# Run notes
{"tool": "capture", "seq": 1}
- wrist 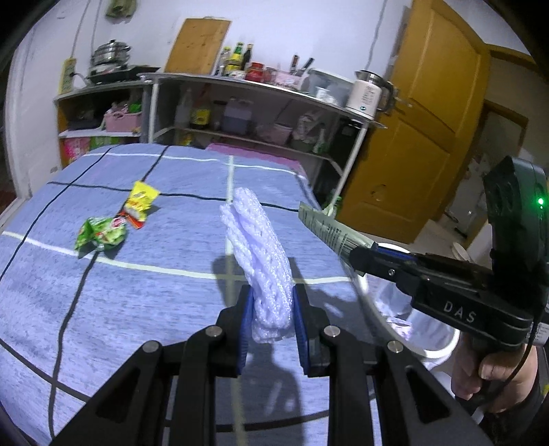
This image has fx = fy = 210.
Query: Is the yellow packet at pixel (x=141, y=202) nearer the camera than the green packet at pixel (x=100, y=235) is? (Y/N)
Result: N
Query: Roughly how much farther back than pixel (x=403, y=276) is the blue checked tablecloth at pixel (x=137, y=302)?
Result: The gap is 2.2 in.
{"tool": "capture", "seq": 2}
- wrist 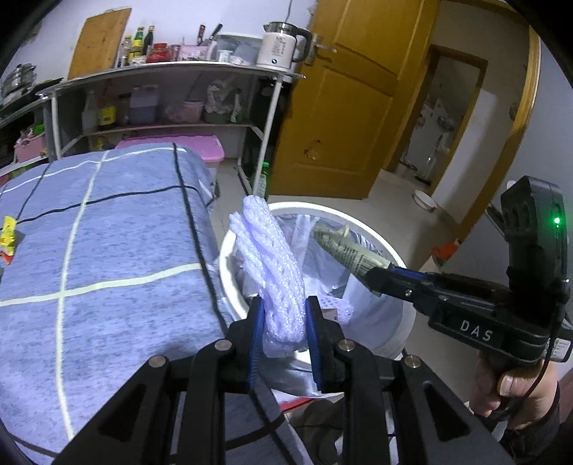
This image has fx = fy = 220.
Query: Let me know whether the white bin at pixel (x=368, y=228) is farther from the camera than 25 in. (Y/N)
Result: N
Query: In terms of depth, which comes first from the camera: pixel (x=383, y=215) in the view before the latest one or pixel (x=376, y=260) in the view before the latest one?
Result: Pixel (x=376, y=260) in the view before the latest one is the nearer one.
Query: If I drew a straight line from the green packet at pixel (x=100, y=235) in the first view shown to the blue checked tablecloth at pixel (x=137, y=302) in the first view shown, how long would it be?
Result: Roughly 3.2 in in a straight line.
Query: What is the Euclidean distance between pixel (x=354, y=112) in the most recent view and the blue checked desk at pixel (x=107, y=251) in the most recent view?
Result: I'd say 52.5 in.
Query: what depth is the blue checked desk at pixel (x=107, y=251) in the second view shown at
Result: Somewhere near 7.1 in.
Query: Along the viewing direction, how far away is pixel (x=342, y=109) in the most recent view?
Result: About 41.0 in.
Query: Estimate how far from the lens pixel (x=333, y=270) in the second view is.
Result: Around 15.2 in.
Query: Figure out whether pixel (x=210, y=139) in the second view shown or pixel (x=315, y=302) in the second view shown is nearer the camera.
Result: Pixel (x=315, y=302) in the second view shown is closer to the camera.
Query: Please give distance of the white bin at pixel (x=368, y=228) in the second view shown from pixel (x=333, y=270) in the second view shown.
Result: About 4.0 in apart.
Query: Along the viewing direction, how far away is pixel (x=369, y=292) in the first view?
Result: Somewhere near 10.2 in.
